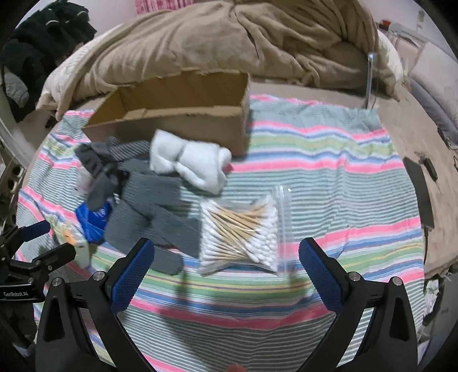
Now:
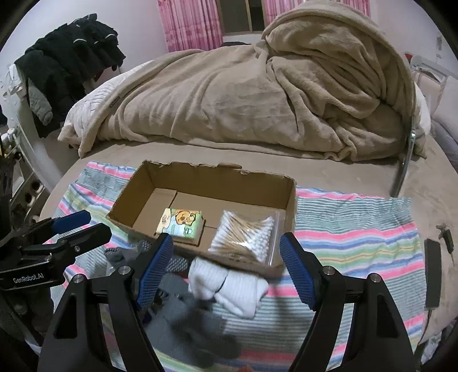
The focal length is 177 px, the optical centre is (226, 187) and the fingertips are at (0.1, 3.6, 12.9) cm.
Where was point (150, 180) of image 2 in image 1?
[122, 104]
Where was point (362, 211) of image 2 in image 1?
[326, 115]
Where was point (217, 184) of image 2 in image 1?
[182, 93]
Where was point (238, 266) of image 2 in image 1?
[198, 136]
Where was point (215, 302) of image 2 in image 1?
[177, 175]
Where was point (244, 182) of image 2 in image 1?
[205, 84]
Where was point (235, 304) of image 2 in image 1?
[197, 172]
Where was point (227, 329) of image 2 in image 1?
[192, 213]
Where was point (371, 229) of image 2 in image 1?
[338, 128]
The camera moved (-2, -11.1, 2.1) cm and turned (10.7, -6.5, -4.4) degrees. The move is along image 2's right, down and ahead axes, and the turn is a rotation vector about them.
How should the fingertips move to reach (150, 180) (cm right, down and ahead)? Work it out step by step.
Same point in image 1: (122, 104)
Lens distortion: too large to triangulate
Estimated depth ~ 31.3 cm
Right of the camera ~ -14.4 cm
Down from the camera ~ -1.3 cm
Offset = (right, down, depth) - fingertips = (-14.4, -1.3, 31.3) - (0.1, 3.6, 12.9) = (-14.5, -4.9, 18.4) cm
Between the fingers? no
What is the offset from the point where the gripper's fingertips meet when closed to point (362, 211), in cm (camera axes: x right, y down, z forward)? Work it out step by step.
Same point in image 1: (326, 115)
Lens distortion: too large to triangulate
Estimated depth ~ 24.3 cm
Right of the camera ~ 24.1 cm
Down from the camera ~ 4.3 cm
Offset = (right, down, depth) - fingertips = (24.1, 4.3, 24.3) - (0.1, 3.6, 12.9) = (24.0, 0.7, 11.4) cm
Between the fingers? no
